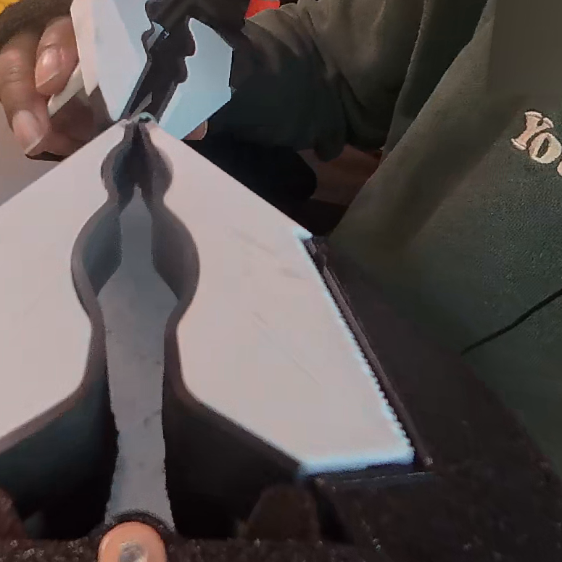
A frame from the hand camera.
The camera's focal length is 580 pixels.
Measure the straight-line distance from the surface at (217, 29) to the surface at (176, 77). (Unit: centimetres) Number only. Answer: 7.1
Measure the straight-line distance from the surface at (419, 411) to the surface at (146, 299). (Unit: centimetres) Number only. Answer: 23.6
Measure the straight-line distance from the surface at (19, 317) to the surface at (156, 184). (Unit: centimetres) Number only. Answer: 4.7
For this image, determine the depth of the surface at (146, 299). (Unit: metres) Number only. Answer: 0.297
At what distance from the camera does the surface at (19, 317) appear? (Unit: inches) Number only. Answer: 3.0
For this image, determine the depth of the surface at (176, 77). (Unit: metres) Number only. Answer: 0.183
